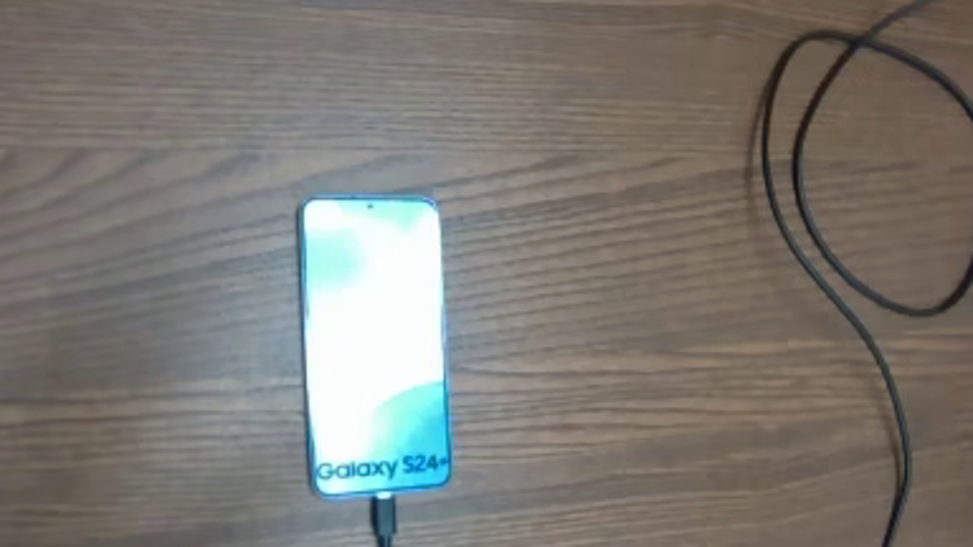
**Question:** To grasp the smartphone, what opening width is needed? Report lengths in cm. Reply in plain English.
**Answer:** That'd be about 7.5 centimeters.

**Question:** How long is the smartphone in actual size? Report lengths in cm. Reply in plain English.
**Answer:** 15.9 centimeters or so.

